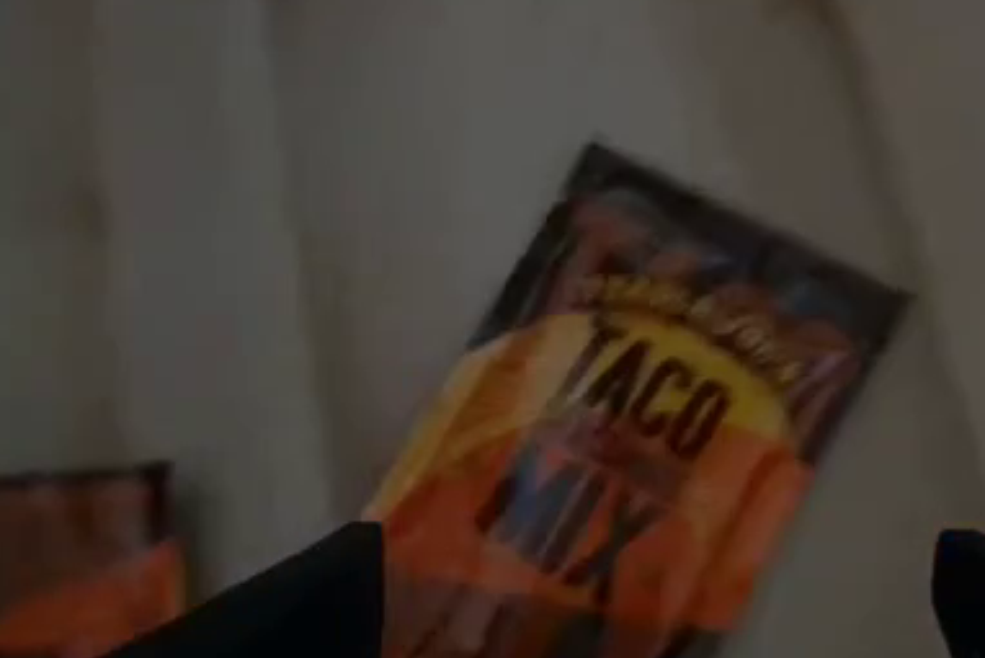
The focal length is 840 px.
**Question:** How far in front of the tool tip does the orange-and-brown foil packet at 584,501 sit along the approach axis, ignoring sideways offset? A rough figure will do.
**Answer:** approximately 6 cm

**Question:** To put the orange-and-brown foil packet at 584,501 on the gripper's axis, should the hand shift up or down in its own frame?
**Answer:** down

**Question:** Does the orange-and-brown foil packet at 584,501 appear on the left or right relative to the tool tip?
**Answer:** left

